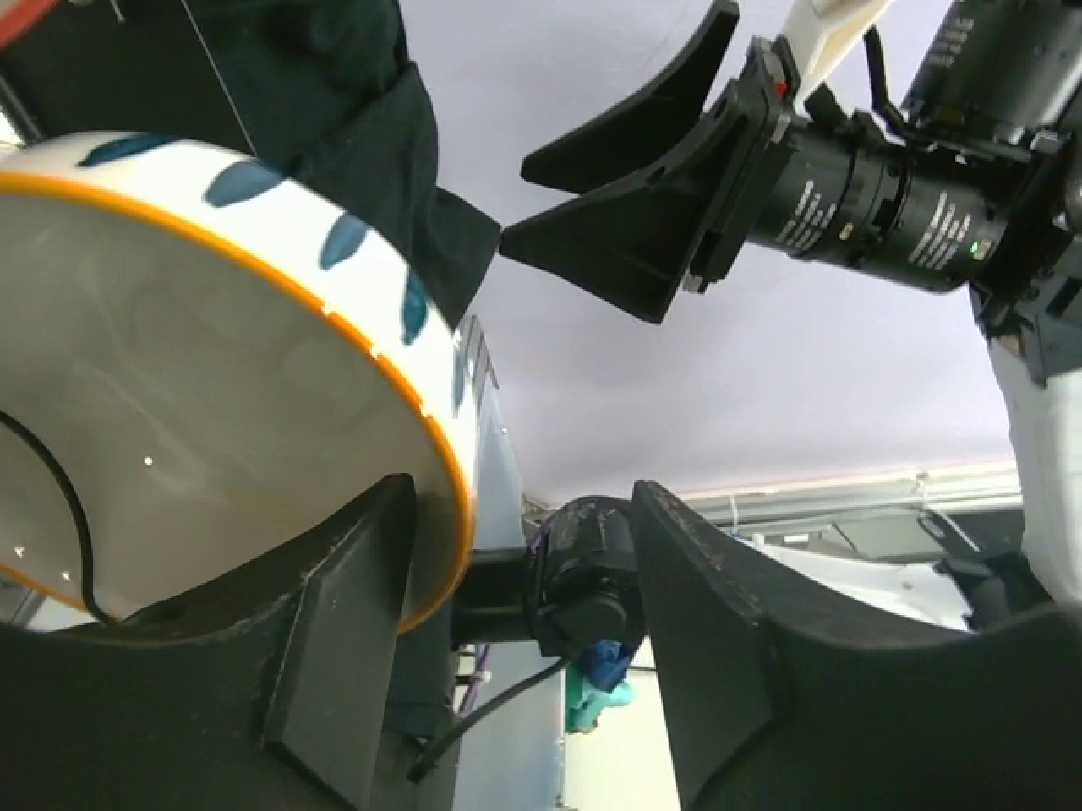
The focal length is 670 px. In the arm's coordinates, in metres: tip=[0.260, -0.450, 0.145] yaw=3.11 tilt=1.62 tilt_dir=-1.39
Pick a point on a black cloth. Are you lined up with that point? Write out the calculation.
Black cloth: at (322, 76)
Going straight down, the gripper lands at: (224, 536)
Gap right in the picture: about -0.059 m (measured in the arm's xy plane; from this camera angle, the point appears right of the landing spot)
Gap up in the picture: about 0.240 m
Picture right, in the arm's axes = (cos(yaw), sin(yaw)) = (cos(3.11), sin(3.11)) = (-1.000, 0.032)
Picture up, in the arm's axes = (-sin(yaw), cos(yaw)) = (-0.032, -1.000)
Move = gap right * picture right + gap up * picture up = -0.059 * (-1.000, 0.032) + 0.240 * (-0.032, -1.000) = (0.051, -0.242) m
Target = tip + move = (0.260, -0.450) + (0.051, -0.242) = (0.311, -0.692) m
Distance to move = sqrt(0.051^2 + (-0.242)^2) = 0.247 m
Lined up (within 0.02 m)? 0.247 >= 0.02, so no
